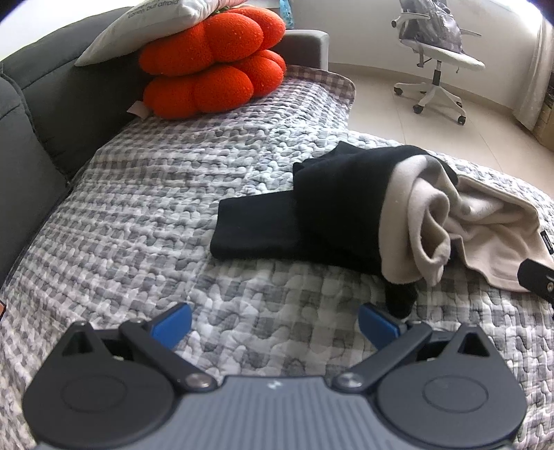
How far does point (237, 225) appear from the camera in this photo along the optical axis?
10.36 inches

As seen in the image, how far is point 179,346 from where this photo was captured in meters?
0.199

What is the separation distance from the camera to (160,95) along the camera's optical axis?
1.532 ft

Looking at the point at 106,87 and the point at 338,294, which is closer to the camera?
the point at 338,294

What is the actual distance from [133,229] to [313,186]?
0.254 metres

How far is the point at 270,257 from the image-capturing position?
24.0 cm

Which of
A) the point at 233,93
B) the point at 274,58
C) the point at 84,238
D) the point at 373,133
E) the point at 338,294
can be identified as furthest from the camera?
the point at 373,133

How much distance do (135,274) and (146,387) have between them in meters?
0.255

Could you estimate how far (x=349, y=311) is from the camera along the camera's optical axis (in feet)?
0.671

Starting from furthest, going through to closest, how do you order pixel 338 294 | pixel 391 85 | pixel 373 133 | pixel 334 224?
pixel 391 85 → pixel 373 133 → pixel 338 294 → pixel 334 224

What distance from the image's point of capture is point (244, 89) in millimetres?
464

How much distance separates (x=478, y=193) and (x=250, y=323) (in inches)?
10.64

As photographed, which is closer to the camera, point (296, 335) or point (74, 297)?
point (296, 335)

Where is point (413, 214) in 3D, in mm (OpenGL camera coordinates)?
(72, 16, -120)

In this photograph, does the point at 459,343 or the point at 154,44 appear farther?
the point at 154,44

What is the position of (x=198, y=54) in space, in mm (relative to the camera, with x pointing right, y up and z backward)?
(-151, 380, -400)

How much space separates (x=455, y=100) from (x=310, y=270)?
1861mm

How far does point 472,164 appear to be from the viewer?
0.320m

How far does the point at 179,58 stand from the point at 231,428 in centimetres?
57.6

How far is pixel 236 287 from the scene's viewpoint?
22.9 cm

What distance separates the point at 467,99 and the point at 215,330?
245.3cm

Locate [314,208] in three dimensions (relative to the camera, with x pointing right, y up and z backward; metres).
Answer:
(0.032, 0.029, -0.203)

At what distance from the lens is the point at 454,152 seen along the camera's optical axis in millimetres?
1005
